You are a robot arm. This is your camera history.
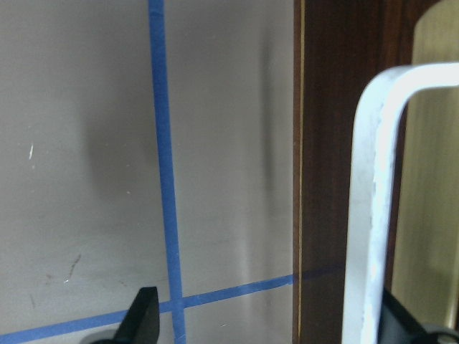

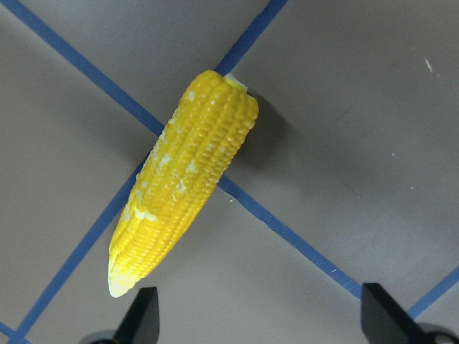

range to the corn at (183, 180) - 20.6 cm.
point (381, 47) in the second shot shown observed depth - 22.6 cm.
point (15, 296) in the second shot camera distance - 29.3 cm.
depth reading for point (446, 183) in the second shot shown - 24.4 cm.
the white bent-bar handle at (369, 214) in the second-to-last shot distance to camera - 13.1 cm.
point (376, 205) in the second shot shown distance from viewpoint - 25.2 cm.
